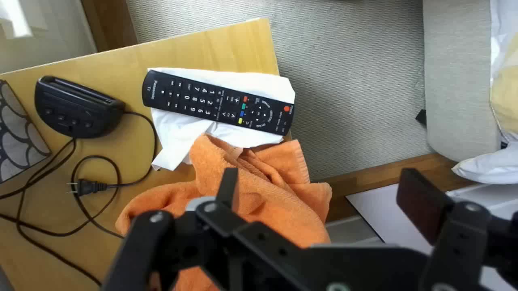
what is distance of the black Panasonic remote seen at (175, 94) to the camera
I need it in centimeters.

about 40.0 centimeters

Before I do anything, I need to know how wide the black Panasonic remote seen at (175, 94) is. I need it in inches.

about 1.9 inches

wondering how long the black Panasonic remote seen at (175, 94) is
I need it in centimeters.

about 21.0 centimeters

